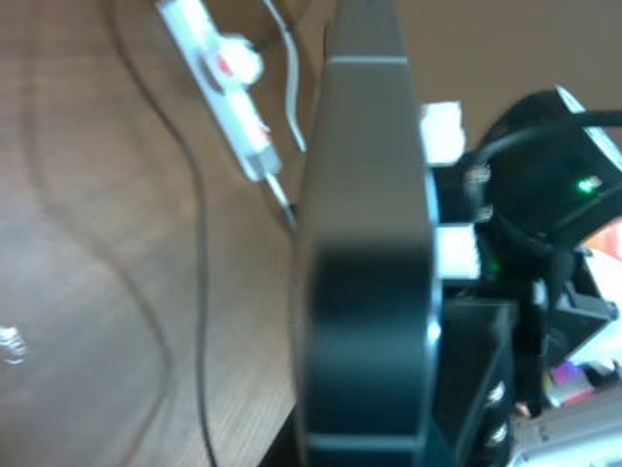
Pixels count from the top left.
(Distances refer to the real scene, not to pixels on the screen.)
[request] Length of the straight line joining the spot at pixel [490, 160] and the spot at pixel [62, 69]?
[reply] Close to 30.8 cm.
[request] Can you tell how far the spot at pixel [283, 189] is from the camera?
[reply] The depth is 63.5 cm.
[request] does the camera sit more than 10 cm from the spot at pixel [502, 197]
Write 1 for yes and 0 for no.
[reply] 1
